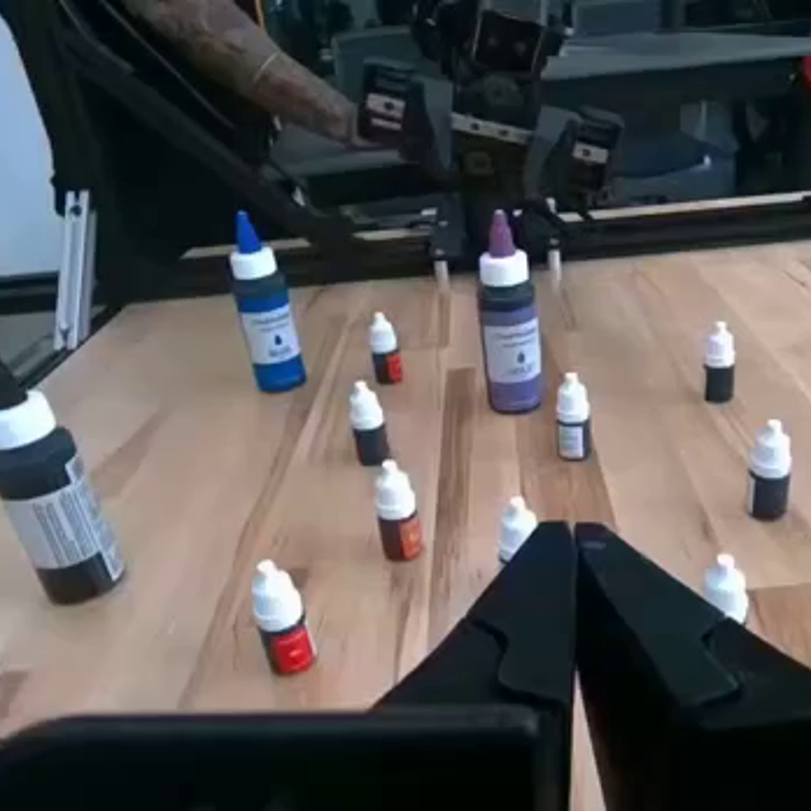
camera-frame move from the dark bottle at pixel [31, 457] to the purple bottle at pixel [506, 292]: 7.8 in to the right, 3.5 in up and 4.7 in forward
If the dark bottle at pixel [31, 457] were picked up and set down at the white-capped bottle at pixel [574, 408], it would have traveled across the image to the right.
